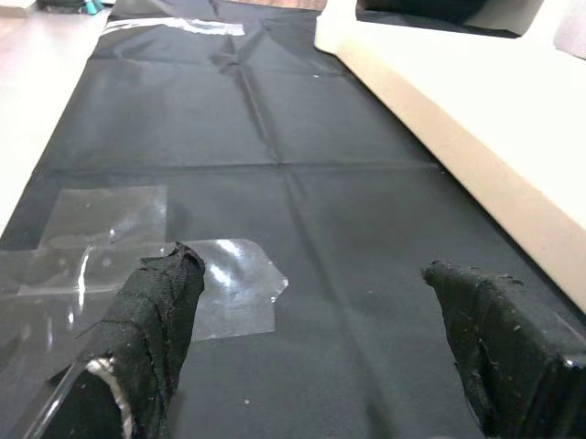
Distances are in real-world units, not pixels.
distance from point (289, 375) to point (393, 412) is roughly 1.8 in
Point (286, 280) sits 8.0 in from the camera.
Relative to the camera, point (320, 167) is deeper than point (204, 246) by 3.1 in.
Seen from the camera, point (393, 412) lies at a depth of 6.2 in.
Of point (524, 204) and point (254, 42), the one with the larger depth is point (254, 42).
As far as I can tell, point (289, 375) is 6.4 in from the camera.
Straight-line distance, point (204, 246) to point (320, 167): 4.8 in.
